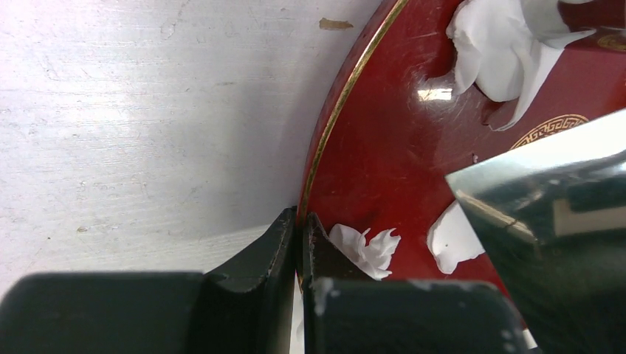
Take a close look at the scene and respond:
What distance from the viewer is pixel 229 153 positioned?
0.125m

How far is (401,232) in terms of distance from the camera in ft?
0.555

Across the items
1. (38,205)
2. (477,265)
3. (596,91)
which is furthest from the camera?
(477,265)

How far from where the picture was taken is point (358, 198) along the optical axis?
149mm

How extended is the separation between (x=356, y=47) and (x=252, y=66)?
37 millimetres

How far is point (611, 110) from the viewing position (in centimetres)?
16.1

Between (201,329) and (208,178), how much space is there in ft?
0.320

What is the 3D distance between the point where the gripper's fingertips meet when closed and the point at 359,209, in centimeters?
2.9

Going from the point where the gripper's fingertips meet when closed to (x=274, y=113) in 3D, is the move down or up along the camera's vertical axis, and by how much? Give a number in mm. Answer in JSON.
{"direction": "up", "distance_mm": 43}

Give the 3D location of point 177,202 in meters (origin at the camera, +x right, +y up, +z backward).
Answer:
(-0.055, -0.009, -0.130)

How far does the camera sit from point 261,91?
11.6cm

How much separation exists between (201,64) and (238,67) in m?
0.012

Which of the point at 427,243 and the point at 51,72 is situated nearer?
the point at 51,72

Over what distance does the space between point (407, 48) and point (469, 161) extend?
69 millimetres

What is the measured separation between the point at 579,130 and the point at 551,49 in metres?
0.063

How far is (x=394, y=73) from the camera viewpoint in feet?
0.396

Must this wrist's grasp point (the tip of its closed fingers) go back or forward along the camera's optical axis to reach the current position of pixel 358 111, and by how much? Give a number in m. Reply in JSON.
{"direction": "back", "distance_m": 0.024}

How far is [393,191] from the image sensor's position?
0.153m

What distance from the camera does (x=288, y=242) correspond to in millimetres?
105

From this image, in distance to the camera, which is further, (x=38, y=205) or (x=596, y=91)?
(x=596, y=91)

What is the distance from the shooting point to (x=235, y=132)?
0.121 m

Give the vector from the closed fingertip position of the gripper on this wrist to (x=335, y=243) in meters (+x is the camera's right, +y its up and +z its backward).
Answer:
(0.017, -0.012, -0.002)

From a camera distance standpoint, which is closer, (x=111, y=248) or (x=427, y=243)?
(x=111, y=248)

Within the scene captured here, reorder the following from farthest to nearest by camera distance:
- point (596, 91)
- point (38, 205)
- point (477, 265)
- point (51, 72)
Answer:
point (477, 265) > point (596, 91) > point (38, 205) > point (51, 72)

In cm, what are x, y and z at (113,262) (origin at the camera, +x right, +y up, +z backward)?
(-8.6, -3.6, -13.8)

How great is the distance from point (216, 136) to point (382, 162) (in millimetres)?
71

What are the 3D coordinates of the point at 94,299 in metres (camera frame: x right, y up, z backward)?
(-0.022, -0.012, -0.032)
